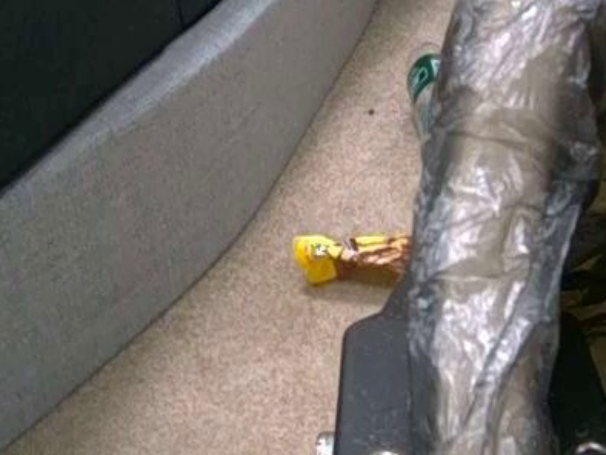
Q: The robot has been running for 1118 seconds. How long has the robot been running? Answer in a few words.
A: 1118 seconds
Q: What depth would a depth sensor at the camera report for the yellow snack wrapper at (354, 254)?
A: 74.9 centimetres.
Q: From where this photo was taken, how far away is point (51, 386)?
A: 68.3 centimetres.
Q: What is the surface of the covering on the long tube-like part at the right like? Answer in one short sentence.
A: It is shiny and crumpled, with many wrinkles.
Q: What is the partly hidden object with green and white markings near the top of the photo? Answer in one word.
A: Bottle
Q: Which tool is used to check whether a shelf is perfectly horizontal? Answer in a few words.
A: A spirit level
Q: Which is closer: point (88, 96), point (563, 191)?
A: Point (563, 191).
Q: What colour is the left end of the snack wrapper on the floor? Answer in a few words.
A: Bright yellow
